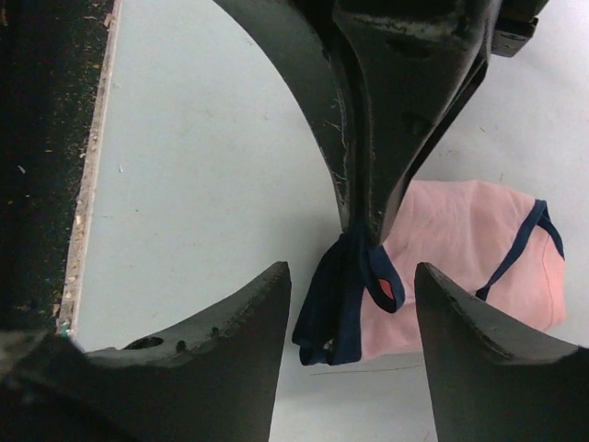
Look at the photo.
jaw tips to the pink cloth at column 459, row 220 forward along the tool axis (m): 0.064
sideways move to the pink cloth (m; use signs: + is right): +0.062
